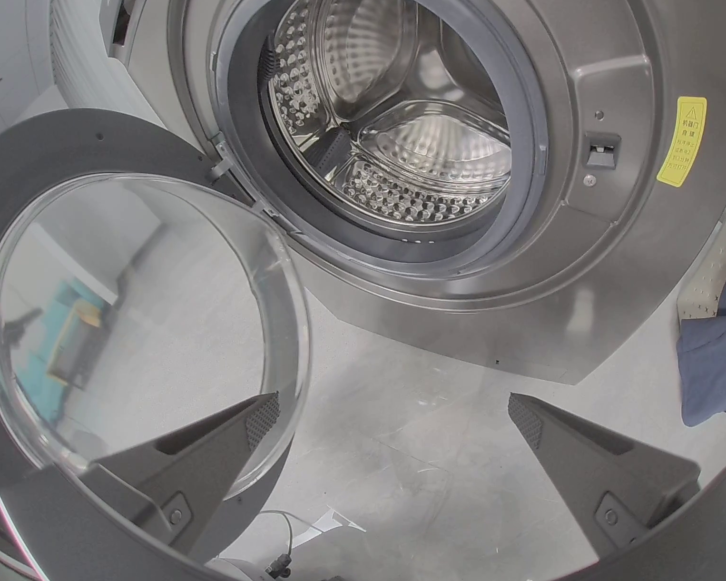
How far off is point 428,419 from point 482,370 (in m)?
0.150

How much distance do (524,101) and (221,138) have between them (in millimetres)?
324

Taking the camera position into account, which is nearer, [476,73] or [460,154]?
[476,73]

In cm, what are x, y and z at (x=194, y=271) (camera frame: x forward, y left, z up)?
(142.6, 107.6, 10.3)

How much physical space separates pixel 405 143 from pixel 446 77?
0.161 meters

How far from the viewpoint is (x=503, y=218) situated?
6.50 inches

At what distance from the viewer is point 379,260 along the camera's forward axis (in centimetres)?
31.7

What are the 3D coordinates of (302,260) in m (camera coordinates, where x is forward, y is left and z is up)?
(0.440, 0.109, 0.053)

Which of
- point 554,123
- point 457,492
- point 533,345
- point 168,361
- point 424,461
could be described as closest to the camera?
point 554,123

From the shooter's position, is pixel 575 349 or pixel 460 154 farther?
pixel 460 154

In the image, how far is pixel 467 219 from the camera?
0.855 ft

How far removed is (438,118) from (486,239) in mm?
327

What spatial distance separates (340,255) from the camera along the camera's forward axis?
35.4 centimetres

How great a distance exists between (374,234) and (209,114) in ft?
0.872

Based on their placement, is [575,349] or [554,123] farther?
[575,349]

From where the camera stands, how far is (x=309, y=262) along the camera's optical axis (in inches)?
16.91

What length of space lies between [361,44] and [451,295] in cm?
44.9

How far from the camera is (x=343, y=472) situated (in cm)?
47.5

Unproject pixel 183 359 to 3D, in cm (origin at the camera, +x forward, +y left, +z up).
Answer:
(96.5, 79.9, -31.6)

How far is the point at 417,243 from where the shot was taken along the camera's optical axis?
30.3 cm

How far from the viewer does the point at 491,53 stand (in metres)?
0.081

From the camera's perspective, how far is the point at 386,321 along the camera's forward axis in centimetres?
49.1

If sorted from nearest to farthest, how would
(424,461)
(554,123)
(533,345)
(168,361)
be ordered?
(554,123) < (533,345) < (424,461) < (168,361)
